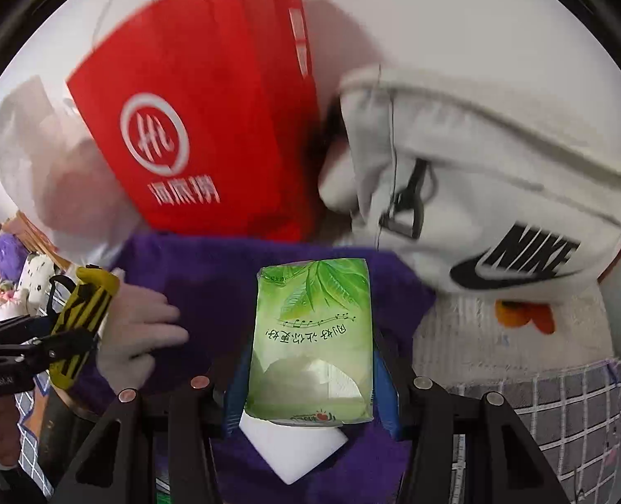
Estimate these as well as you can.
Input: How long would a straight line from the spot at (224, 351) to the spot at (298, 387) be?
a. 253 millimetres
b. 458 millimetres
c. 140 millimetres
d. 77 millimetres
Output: c
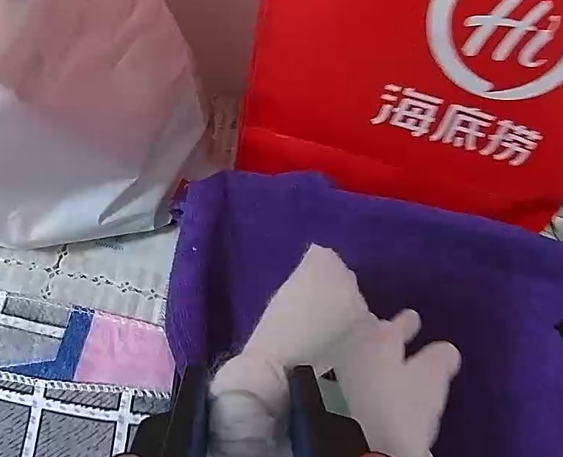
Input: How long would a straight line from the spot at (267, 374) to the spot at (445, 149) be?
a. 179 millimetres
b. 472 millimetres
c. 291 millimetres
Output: a
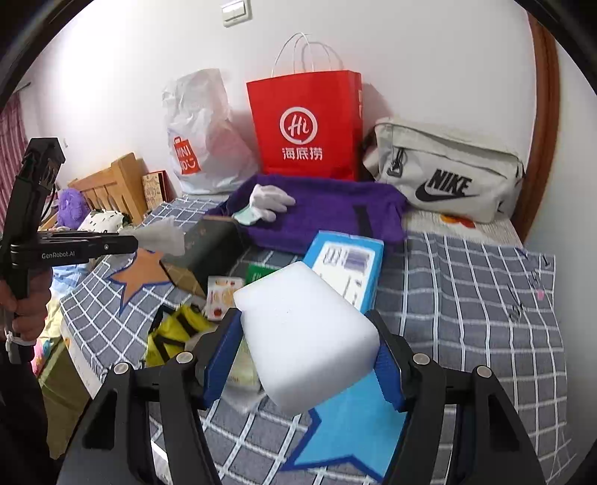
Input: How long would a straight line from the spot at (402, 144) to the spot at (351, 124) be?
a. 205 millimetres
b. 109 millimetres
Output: b
